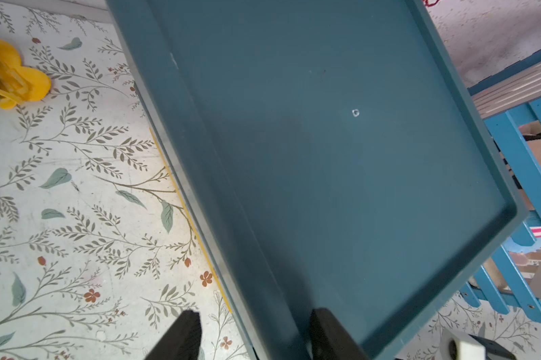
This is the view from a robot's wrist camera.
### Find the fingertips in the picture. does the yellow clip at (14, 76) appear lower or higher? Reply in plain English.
The yellow clip at (14, 76) is higher in the picture.

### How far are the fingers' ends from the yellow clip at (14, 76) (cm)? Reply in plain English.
From the end effector fingertips to the yellow clip at (14, 76) it is 37.5 centimetres.

